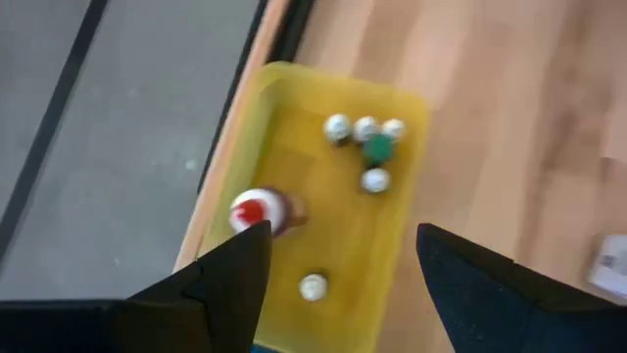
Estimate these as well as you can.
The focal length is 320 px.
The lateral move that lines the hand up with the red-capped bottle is 0.043 m left.
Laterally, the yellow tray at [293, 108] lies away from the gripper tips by 0.031 m left.
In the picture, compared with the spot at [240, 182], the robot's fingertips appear lower.
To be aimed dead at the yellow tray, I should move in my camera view up.
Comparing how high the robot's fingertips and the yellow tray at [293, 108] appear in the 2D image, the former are lower.
